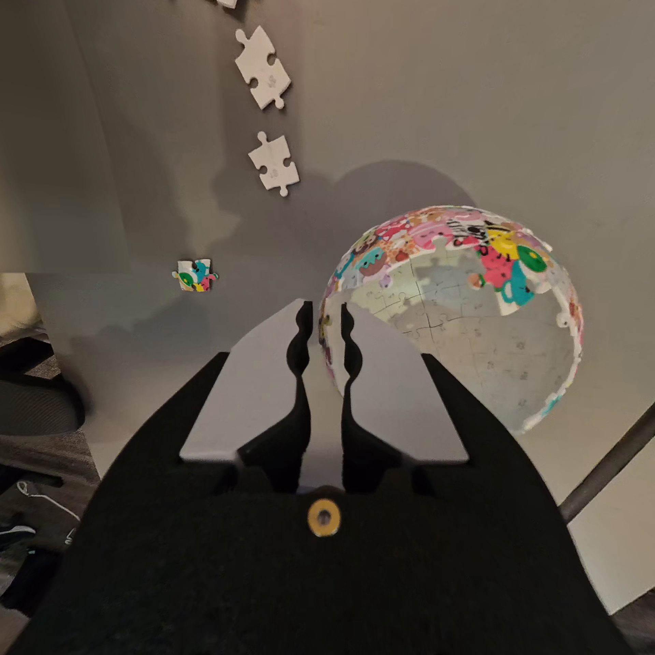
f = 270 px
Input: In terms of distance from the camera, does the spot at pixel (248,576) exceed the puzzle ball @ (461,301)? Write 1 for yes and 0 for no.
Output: 0
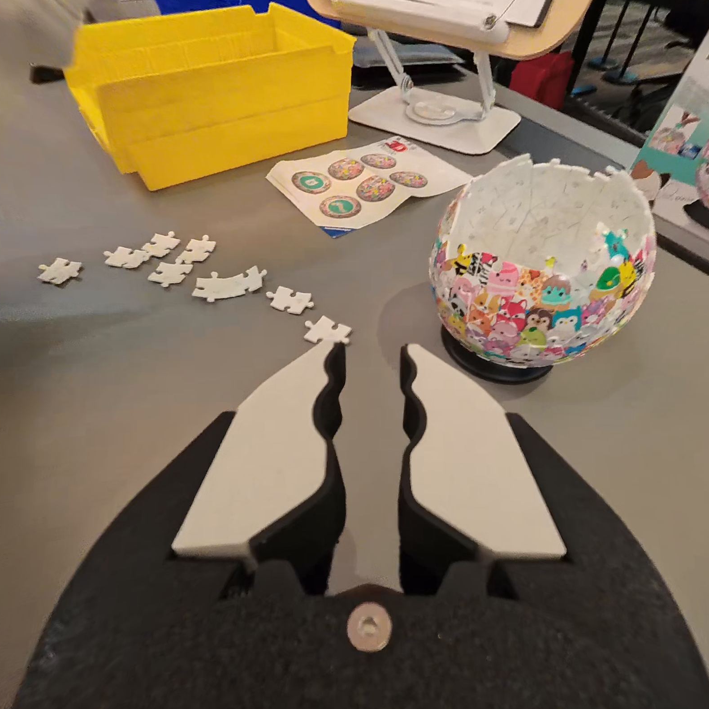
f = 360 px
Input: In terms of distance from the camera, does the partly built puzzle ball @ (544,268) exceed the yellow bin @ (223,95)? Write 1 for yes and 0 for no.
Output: 0
